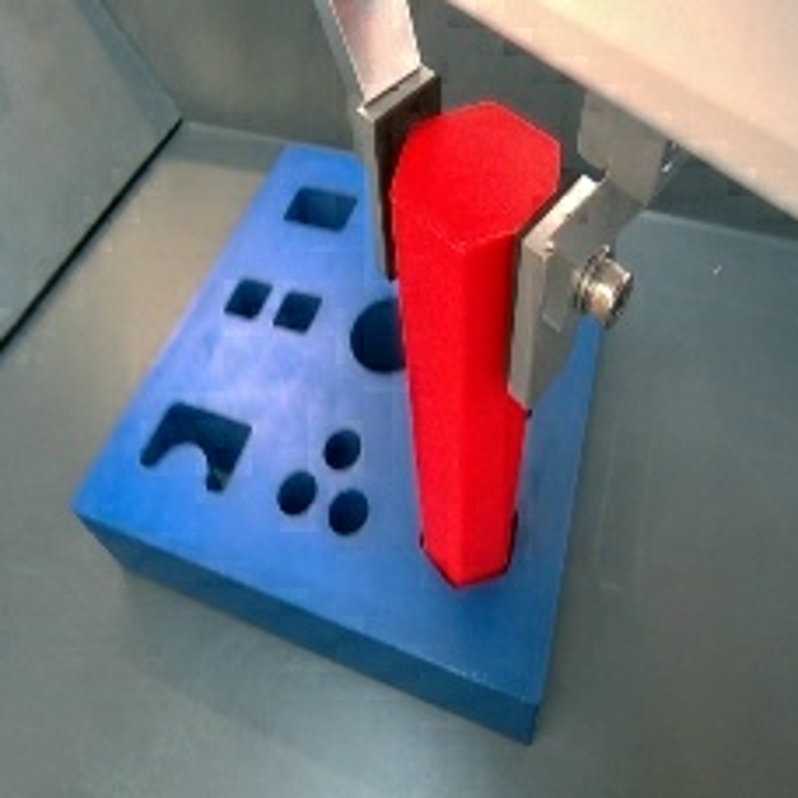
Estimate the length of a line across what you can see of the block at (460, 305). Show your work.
Real span ≈ 13.0 cm
Edge pixels: (429, 554), (485, 106)
Apparent span = √((485 - 429)² + (554 - 106)²) = 451 px
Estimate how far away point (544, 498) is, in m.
0.239
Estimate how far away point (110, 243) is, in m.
0.426
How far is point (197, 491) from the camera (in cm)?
25.1
